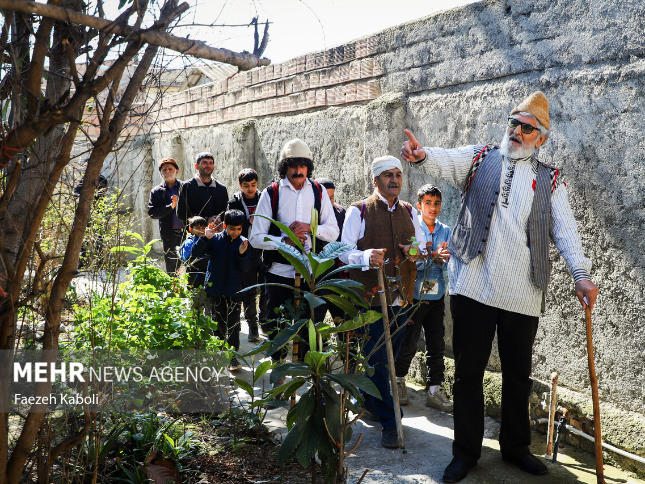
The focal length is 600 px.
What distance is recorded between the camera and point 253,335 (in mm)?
5468

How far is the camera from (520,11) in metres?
3.61

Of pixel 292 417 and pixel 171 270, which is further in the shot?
pixel 171 270

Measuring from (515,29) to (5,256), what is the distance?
308 centimetres

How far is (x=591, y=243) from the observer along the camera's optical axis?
10.9ft

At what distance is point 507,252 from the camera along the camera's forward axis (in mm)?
2993

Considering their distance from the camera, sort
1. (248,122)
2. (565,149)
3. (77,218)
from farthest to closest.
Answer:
(248,122) > (565,149) > (77,218)

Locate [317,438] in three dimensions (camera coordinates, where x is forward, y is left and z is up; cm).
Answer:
(254, 2, -84)

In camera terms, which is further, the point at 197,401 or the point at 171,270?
the point at 171,270

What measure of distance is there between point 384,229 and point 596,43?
61.2 inches

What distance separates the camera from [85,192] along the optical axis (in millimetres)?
2082

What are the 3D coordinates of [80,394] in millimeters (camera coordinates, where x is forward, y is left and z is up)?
(3127, 1251, -788)

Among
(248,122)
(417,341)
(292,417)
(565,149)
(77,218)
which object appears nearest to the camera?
(77,218)

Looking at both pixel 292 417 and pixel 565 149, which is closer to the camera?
pixel 292 417

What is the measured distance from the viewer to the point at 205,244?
4648 mm

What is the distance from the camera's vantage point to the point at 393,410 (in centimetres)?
349

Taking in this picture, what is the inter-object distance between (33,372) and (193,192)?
3.60m

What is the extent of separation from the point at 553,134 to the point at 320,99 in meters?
2.49

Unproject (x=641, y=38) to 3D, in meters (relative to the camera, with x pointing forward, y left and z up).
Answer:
(3.00, -1.63, 1.04)

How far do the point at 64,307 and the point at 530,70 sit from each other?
287 cm

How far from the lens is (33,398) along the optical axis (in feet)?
6.98

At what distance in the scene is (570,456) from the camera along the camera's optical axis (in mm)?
3319

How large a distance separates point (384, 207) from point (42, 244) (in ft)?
6.25
